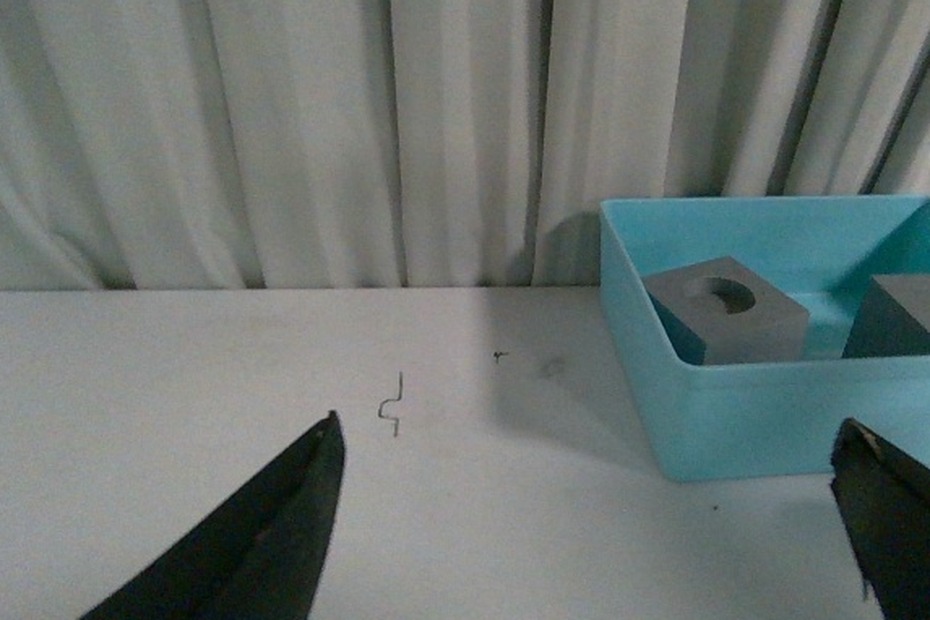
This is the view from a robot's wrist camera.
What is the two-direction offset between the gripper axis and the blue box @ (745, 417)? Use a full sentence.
In gripper coordinates, pointing the fingers straight at the blue box @ (745, 417) calls for a shift of 5.1 inches right and 7.5 inches down.
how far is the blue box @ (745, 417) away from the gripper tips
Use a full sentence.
The gap between the jaw tips and the blue box is about 12.4 inches.
